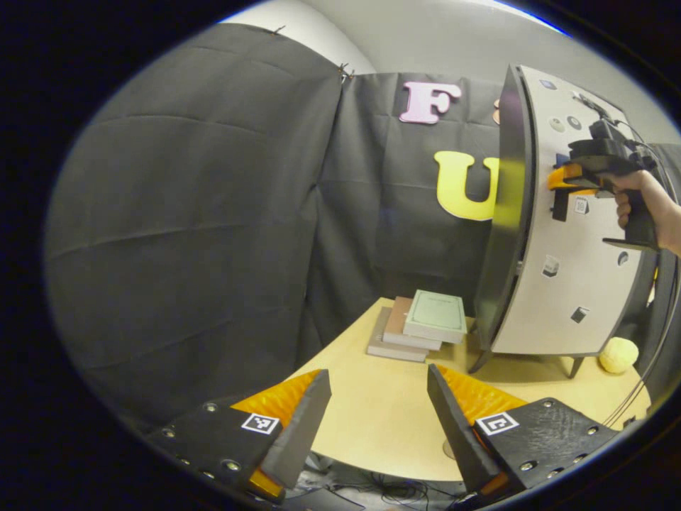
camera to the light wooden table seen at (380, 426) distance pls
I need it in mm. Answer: 330
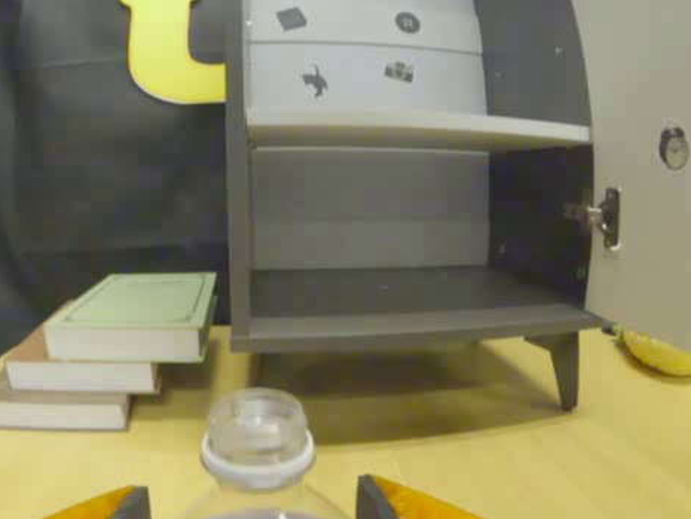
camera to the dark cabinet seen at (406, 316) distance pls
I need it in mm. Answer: 461
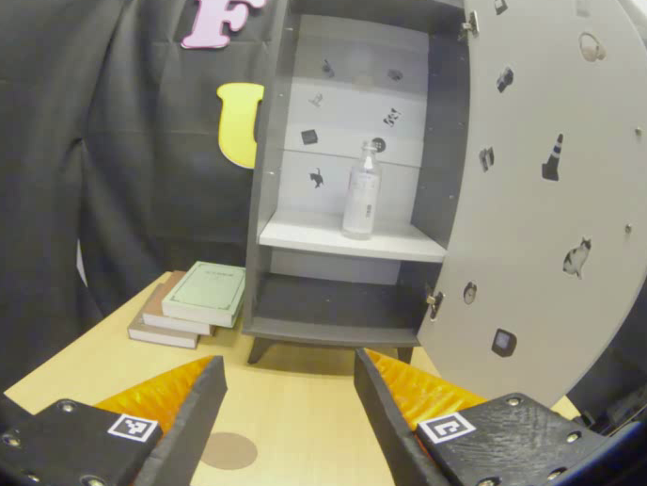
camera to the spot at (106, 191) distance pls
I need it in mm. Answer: 830
